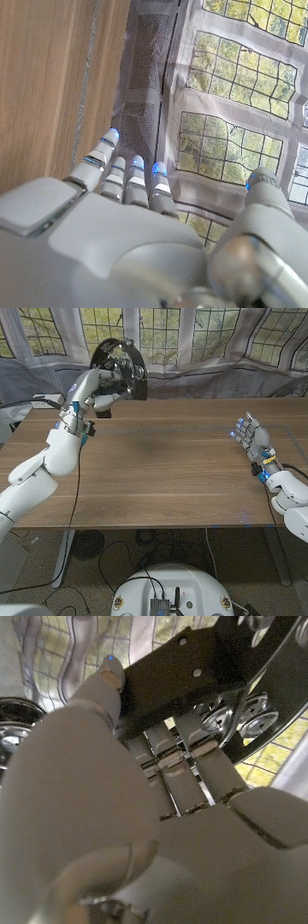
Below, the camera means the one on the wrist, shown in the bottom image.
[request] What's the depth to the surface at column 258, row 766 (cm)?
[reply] Roughly 52.3 centimetres from the viewpoint.
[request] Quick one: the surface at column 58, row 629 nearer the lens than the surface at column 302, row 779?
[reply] No
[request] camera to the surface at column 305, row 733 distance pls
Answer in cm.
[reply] 44.4 centimetres, roughly.
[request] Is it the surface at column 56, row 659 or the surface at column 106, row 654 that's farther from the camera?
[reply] The surface at column 56, row 659, it's more distant.
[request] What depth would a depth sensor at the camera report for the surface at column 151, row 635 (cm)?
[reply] Around 47.6 centimetres.
